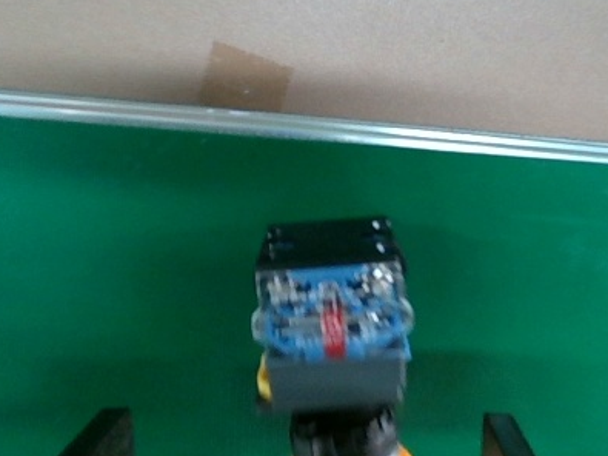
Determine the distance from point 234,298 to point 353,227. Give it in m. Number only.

0.042

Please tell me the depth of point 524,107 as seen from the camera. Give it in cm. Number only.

21.4

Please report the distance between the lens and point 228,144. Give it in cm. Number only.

15.1

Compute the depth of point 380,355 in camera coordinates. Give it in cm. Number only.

12.4

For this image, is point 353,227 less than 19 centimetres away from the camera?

Yes.

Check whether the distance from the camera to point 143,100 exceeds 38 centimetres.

No.

